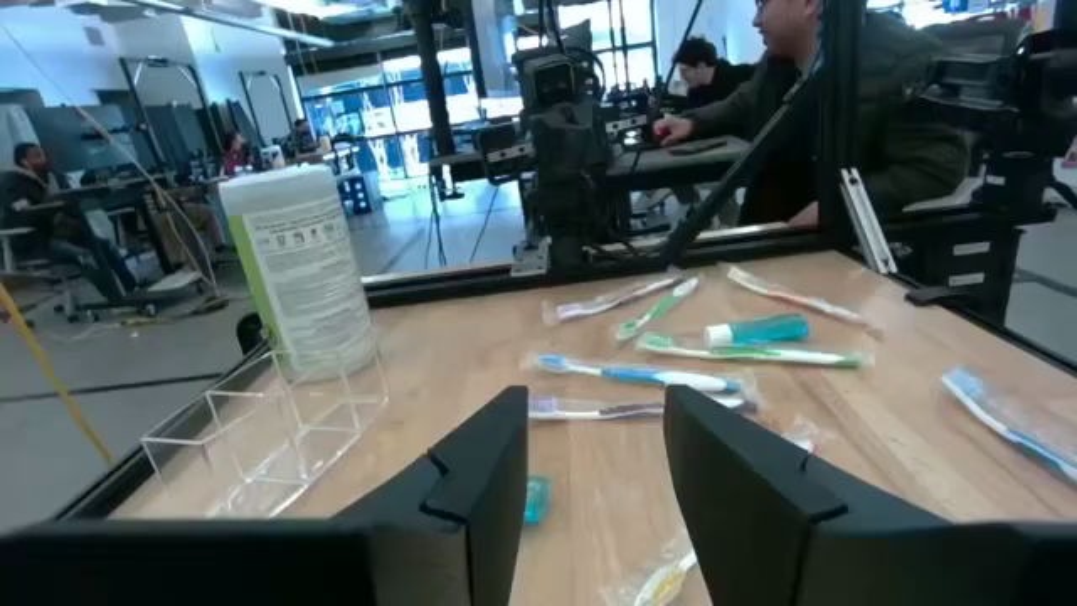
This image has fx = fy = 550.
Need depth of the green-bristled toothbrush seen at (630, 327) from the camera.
About 22.8 inches
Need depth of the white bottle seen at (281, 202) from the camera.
About 19.8 inches
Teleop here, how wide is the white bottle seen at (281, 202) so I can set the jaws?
About 4.0 inches
